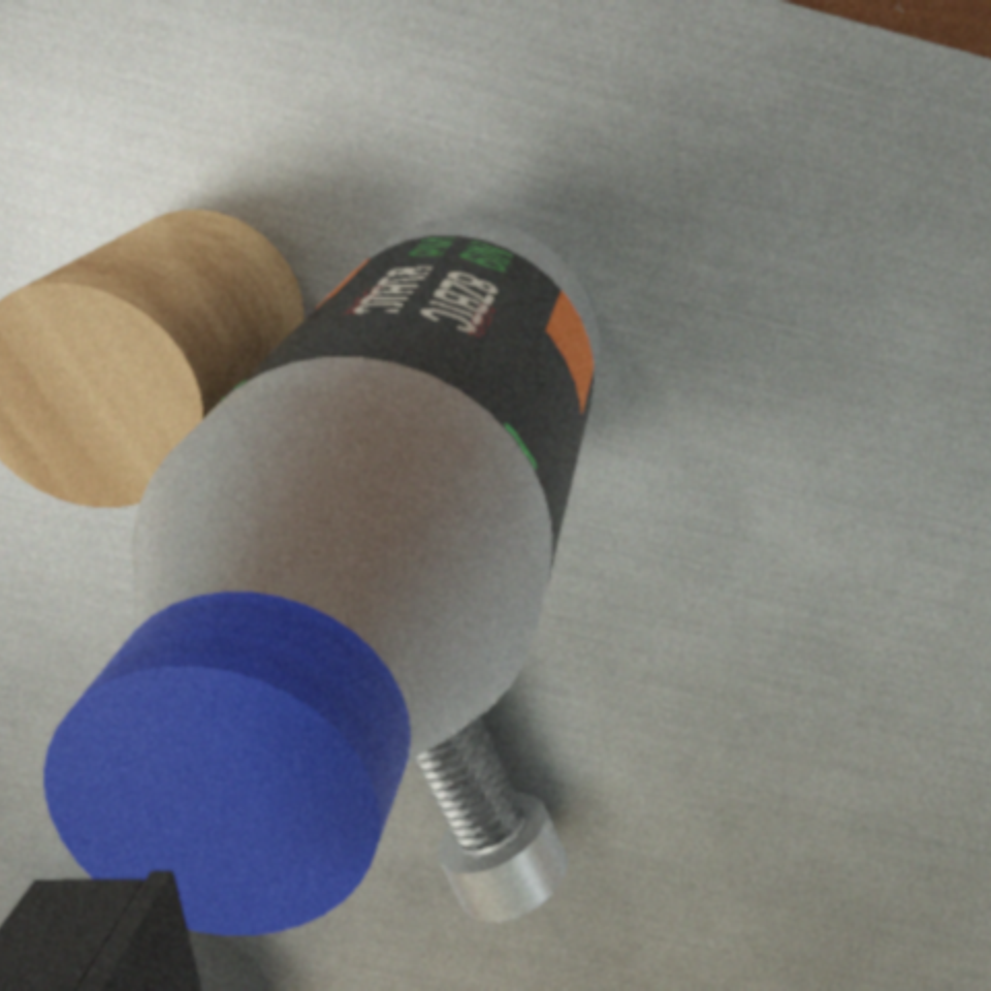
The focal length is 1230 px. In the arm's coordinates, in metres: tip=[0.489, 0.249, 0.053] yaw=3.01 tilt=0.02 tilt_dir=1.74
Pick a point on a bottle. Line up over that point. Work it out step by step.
Bottle: pixel (333, 579)
Spot straight below the gripper: (714, 348)
Gap right in the picture ≈ -0.038 m
Gap up in the picture ≈ 0.014 m, after correcting for the viewing angle (in raw pixels, the point is below the landing spot)
Picture right, in the arm's axes = (cos(yaw), sin(yaw)) = (cos(3.01), sin(3.01)) = (-0.991, 0.131)
Picture up, in the arm's axes = (-sin(yaw), cos(yaw)) = (-0.131, -0.991)
Move = gap right * picture right + gap up * picture up = -0.038 * (-0.991, 0.131) + 0.014 * (-0.131, -0.991) = (0.036, -0.019) m
Target = tip + move = (0.489, 0.249) + (0.036, -0.019) = (0.525, 0.230) m
Distance to move = sqrt(0.036^2 + (-0.019)^2) = 0.041 m
Lined up before the move (within 0.02 m)? 0.041 >= 0.02, so no
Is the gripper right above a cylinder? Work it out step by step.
Cylinder: pixel (124, 354)
Spot straight below the gripper: (714, 348)
Gap right in the picture ≈ -0.086 m
Gap up in the picture ≈ 0.018 m
Picture right, in the arm's axes = (cos(yaw), sin(yaw)) = (cos(3.01), sin(3.01)) = (-0.991, 0.131)
Picture up, in the arm's axes = (-sin(yaw), cos(yaw)) = (-0.131, -0.991)
Move = gap right * picture right + gap up * picture up = -0.086 * (-0.991, 0.131) + 0.018 * (-0.131, -0.991) = (0.083, -0.029) m
Target = tip + move = (0.489, 0.249) + (0.083, -0.029) = (0.572, 0.220) m
Distance to move = sqrt(0.083^2 + (-0.029)^2) = 0.088 m
Lined up (within 0.02 m)? 0.088 >= 0.02, so no
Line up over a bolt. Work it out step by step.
Bolt: pixel (490, 830)
Spot straight below the gripper: (714, 348)
Gap right in the picture ≈ -0.049 m
Gap up in the picture ≈ -0.098 m
Picture right, in the arm's axes = (cos(yaw), sin(yaw)) = (cos(3.01), sin(3.01)) = (-0.991, 0.131)
Picture up, in the arm's axes = (-sin(yaw), cos(yaw)) = (-0.131, -0.991)
Move = gap right * picture right + gap up * picture up = -0.049 * (-0.991, 0.131) + (-0.098) * (-0.131, -0.991) = (0.061, 0.091) m
Target = tip + move = (0.489, 0.249) + (0.061, 0.091) = (0.550, 0.340) m
Distance to move = sqrt(0.061^2 + 0.091^2) = 0.110 m
Lined up before the move (within 0.02 m)? 0.110 >= 0.02, so no
